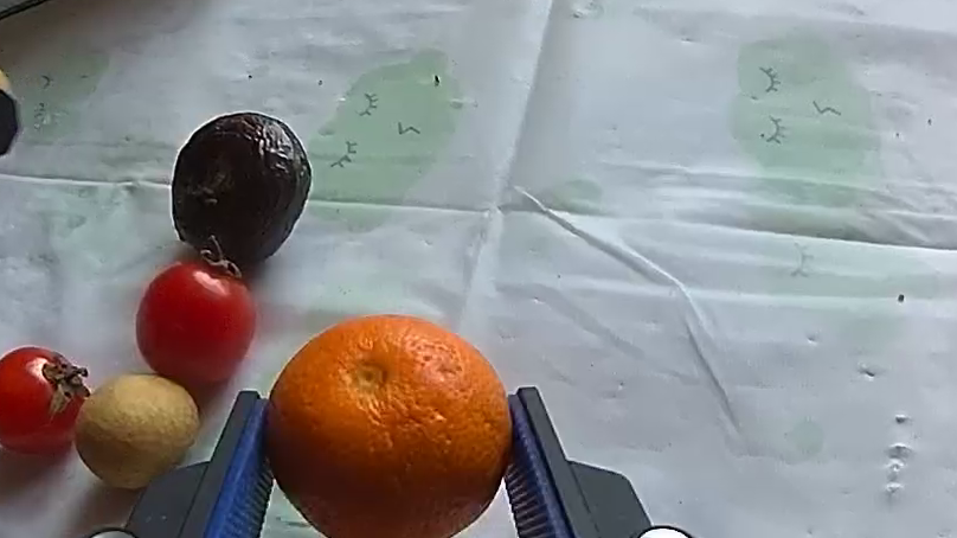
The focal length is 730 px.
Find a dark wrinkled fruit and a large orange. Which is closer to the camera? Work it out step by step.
Dark wrinkled fruit: at (239, 183), depth ≈ 17.8 cm
Large orange: at (391, 428), depth ≈ 10.1 cm
Compare the depths: 10.1 < 17.8
Closer: large orange
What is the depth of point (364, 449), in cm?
10.0
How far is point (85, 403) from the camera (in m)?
0.147
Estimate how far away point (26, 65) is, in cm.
30.8
